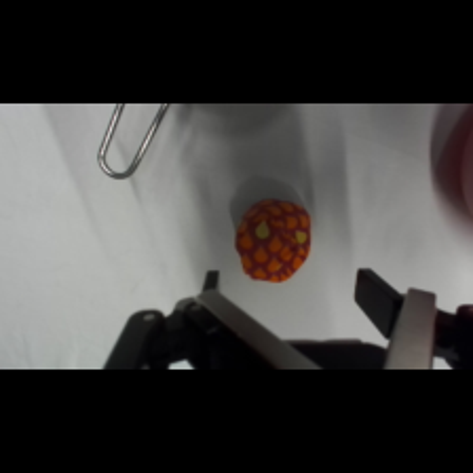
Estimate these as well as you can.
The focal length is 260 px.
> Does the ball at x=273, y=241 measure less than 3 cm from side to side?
no
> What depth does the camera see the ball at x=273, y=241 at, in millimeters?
192 mm
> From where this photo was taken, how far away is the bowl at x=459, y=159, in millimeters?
219 mm
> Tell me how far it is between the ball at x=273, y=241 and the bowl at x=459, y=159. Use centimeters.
18.0 cm
